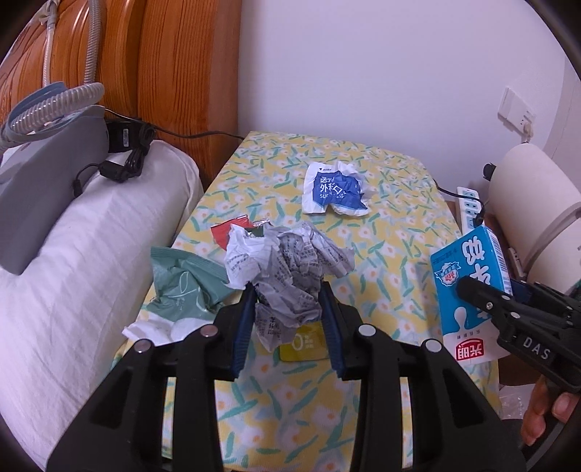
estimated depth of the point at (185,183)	11.2 inches
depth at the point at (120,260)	6.7 inches
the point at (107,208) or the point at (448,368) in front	the point at (448,368)
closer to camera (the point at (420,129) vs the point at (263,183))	the point at (263,183)
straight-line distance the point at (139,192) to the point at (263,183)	6.5 inches
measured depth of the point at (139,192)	8.4 inches
